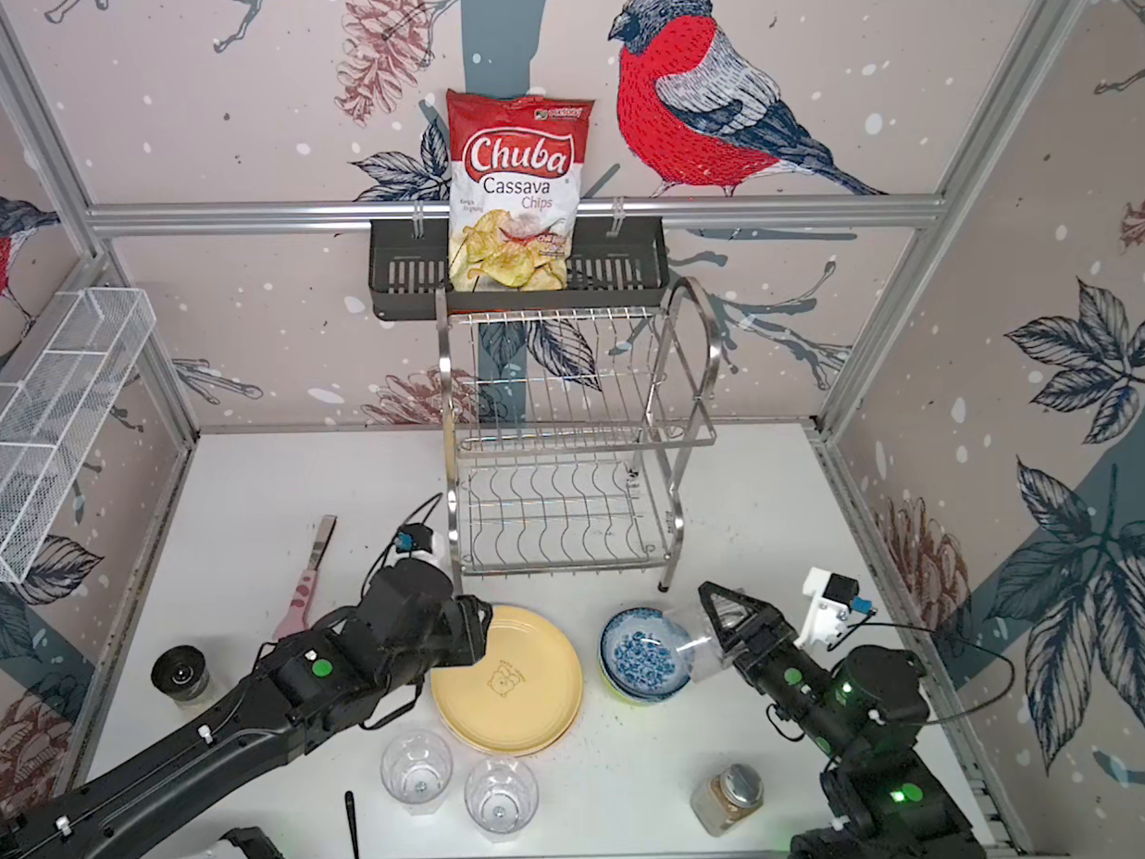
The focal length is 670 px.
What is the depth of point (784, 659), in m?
0.667
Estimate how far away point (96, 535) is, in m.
0.999
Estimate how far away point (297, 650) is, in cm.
54.5
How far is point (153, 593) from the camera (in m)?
1.032
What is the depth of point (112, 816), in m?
0.430
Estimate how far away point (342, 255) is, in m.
1.021
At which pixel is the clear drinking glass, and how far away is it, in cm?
(417, 768), 84.5 cm
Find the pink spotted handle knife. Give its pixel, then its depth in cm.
(328, 522), 107.9 cm
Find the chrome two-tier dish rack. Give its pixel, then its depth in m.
(572, 457), 1.119 m
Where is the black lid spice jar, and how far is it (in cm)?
(180, 672), 81.2 cm
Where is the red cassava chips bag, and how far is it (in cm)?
(516, 160), 84.2 cm
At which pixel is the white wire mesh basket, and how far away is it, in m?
(33, 431), 0.803 m
